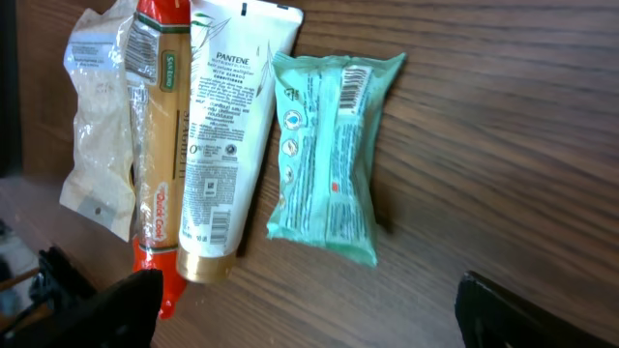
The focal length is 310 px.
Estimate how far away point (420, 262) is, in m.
0.200
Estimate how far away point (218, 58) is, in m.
0.210
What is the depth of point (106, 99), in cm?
31.4
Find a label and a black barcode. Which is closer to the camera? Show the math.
Label: pixel (93, 51), depth ≈ 30.1 cm
Black barcode: pixel (220, 226), depth ≈ 23.7 cm
Depths: 23.7 < 30.1
Answer: black barcode
